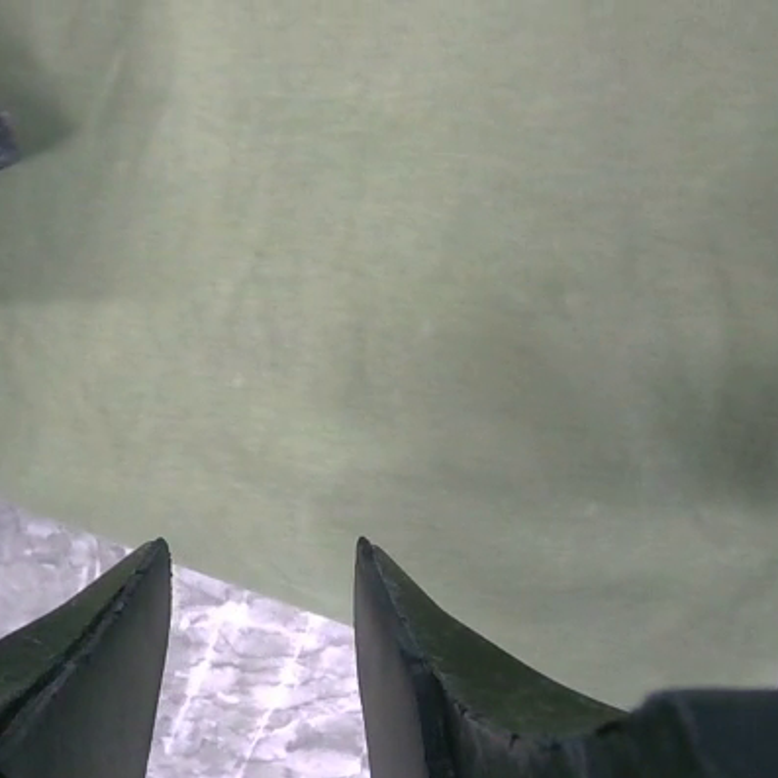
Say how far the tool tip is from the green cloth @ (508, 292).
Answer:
0.105 metres
